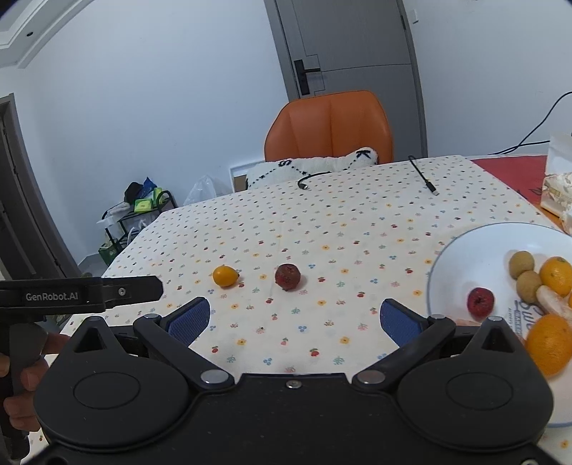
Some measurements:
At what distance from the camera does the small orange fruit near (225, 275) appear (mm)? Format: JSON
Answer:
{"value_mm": 282}
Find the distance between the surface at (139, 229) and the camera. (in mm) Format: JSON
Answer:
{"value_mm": 1729}
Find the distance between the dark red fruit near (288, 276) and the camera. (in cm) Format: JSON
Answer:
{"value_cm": 25.7}
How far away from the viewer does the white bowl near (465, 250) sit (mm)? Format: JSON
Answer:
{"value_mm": 202}
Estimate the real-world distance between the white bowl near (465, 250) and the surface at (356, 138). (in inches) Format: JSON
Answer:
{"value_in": 29.1}
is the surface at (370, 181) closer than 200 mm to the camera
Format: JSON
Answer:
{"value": false}
